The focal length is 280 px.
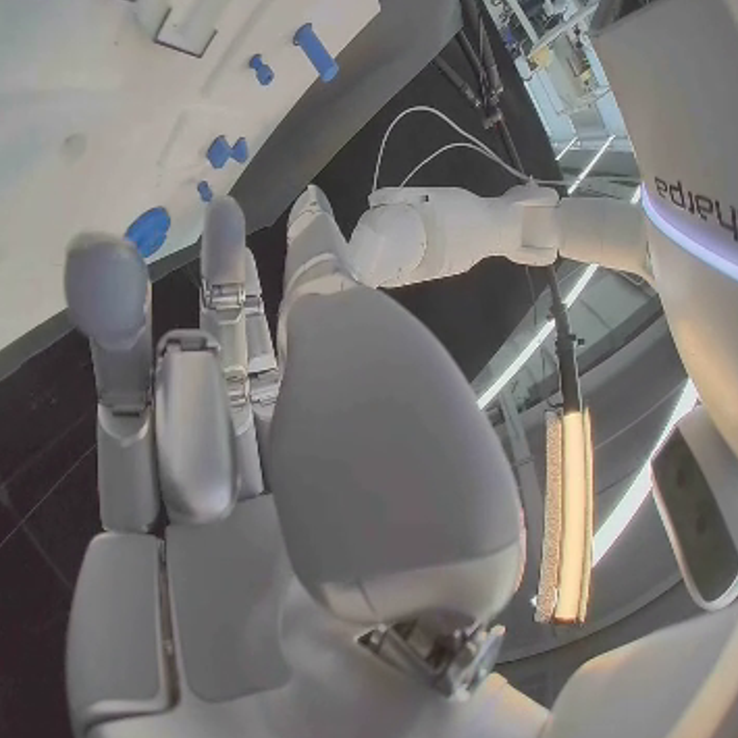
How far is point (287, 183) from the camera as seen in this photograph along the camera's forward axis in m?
0.552

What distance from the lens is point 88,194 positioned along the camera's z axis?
11.4 centimetres

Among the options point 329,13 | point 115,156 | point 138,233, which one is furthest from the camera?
point 138,233

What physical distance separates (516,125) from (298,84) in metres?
1.314

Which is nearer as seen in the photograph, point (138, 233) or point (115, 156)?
point (115, 156)

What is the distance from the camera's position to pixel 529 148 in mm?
1087

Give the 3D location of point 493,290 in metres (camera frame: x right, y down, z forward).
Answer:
(0.521, -0.244, 1.097)

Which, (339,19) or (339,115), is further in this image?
(339,115)

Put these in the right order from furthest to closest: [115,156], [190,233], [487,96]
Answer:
[487,96] → [190,233] → [115,156]

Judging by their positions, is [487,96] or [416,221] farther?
[487,96]

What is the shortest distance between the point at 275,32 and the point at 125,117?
0.406ft

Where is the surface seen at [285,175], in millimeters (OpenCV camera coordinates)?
(-159, -311, 488)

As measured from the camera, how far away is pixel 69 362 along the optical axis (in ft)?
1.511

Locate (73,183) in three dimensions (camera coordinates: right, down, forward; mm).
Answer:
(-187, -92, 95)

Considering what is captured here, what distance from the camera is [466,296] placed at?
1078mm

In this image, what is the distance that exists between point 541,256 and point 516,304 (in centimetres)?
76.9

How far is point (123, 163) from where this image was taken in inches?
4.96

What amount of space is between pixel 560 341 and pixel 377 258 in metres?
0.538

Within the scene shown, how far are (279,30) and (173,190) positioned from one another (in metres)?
0.166

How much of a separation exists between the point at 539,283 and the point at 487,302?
1.006ft

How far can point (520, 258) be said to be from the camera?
0.467 metres

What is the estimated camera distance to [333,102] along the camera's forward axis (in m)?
0.354

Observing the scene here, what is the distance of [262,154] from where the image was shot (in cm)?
32.8
